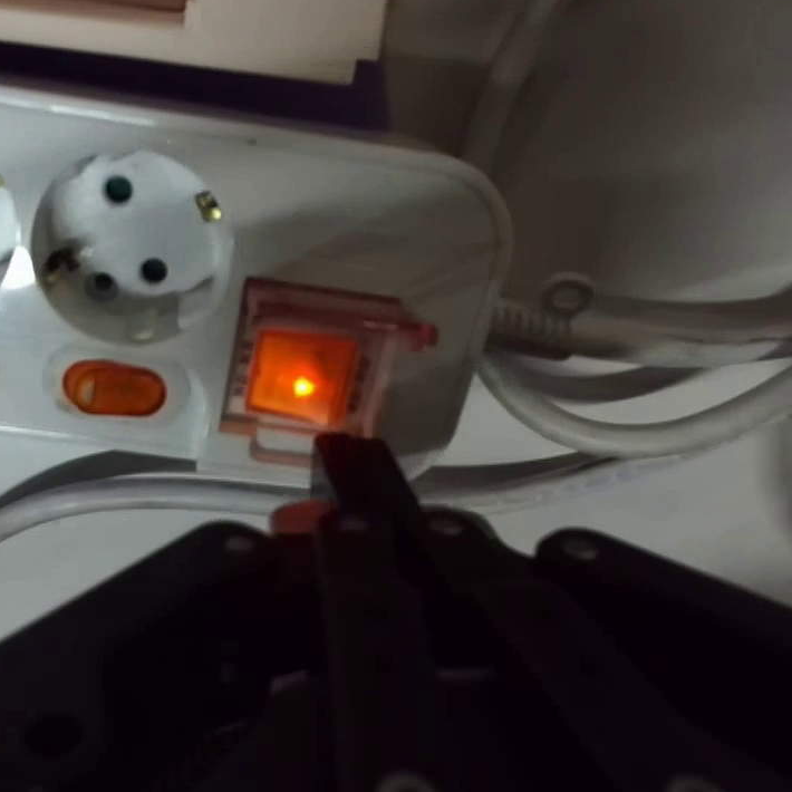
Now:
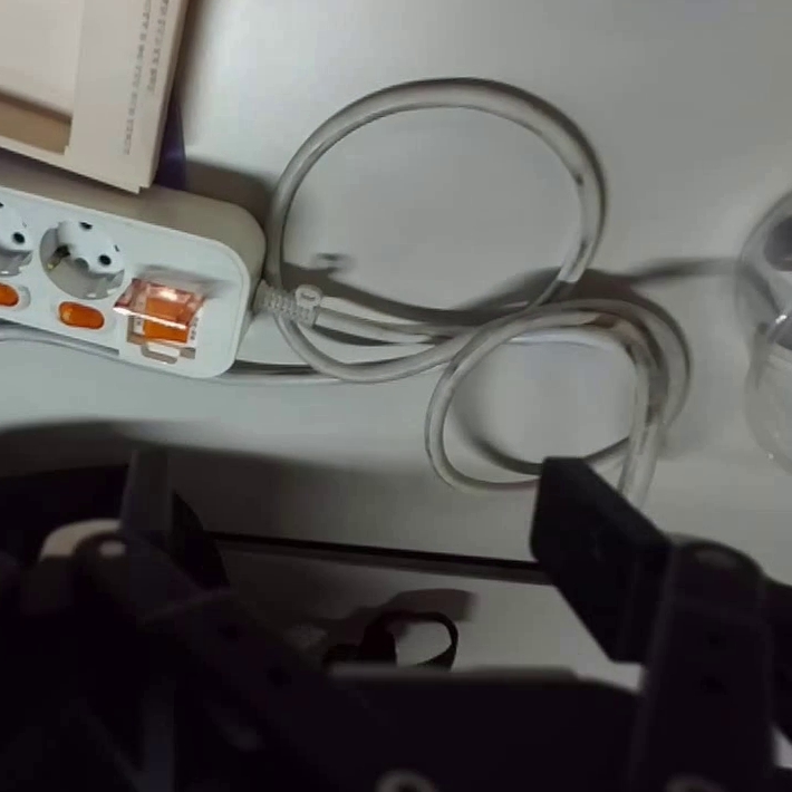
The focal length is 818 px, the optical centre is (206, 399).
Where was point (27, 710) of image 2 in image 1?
on the gripper
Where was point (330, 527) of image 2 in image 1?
hidden
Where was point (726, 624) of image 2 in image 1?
on the gripper
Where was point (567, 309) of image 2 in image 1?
out of view
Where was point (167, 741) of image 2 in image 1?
on the gripper
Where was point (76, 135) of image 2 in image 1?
out of view
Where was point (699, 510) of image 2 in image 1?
out of view
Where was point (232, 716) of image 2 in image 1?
on the gripper
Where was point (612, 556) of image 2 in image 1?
on the gripper
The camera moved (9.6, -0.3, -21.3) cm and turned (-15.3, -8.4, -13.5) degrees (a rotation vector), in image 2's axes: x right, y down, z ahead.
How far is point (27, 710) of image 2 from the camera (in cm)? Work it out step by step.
Match in image 1: it moves with the camera, so can't triangulate
Estimated depth ≈ 11.9 cm
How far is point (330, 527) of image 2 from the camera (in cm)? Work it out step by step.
Match in image 1: hidden, so can't triangulate
Estimated depth ≈ 49.8 cm
